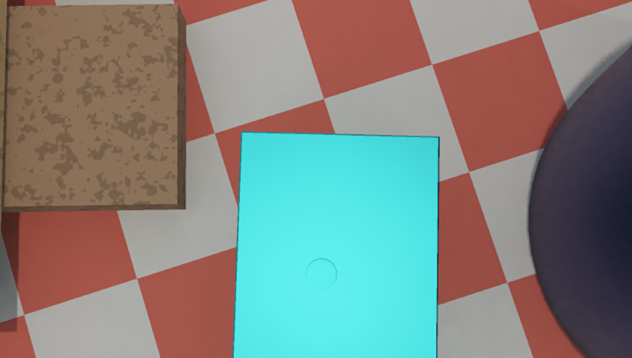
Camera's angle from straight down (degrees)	7
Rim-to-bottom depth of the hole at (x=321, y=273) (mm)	6
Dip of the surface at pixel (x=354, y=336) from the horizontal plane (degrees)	0
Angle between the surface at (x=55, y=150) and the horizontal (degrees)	0
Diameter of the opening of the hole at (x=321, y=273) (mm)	8
